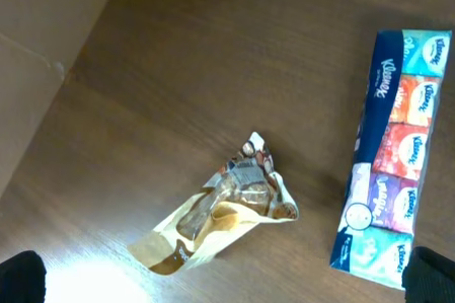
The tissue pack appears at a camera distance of 33cm.
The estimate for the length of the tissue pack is 27cm.
